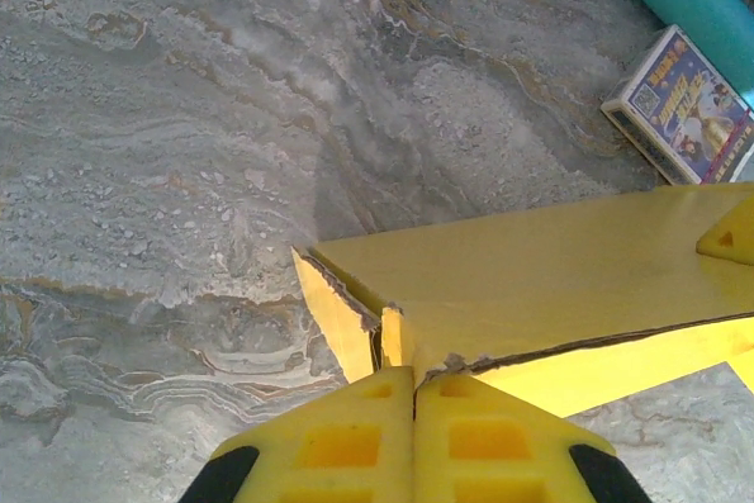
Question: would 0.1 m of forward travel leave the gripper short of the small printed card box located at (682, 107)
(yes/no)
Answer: Yes

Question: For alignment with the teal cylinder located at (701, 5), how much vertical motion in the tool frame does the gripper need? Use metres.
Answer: Up 0.056 m

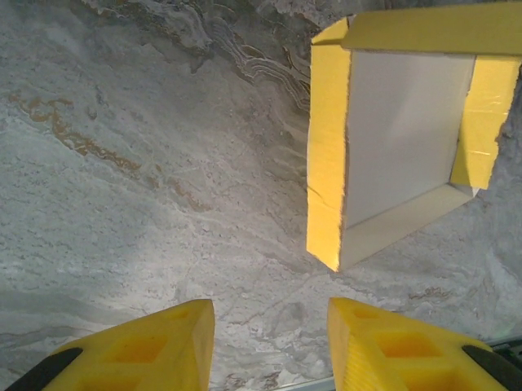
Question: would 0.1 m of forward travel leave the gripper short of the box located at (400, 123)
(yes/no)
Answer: Yes

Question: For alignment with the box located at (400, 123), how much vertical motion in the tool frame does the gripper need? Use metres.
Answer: Up 0.015 m

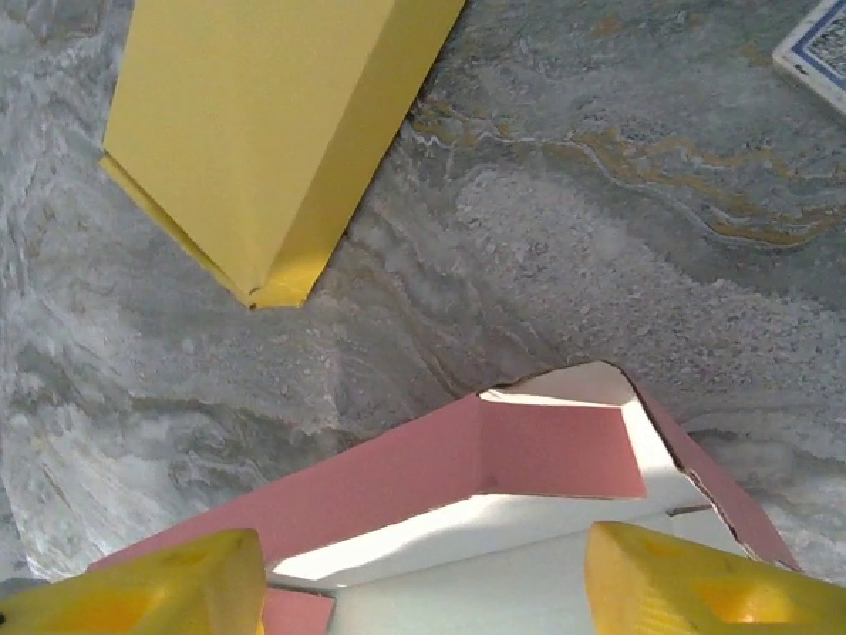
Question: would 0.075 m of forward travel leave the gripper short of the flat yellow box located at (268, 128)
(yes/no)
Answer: Yes

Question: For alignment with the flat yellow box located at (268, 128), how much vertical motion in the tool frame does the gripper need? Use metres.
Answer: Up 0.054 m

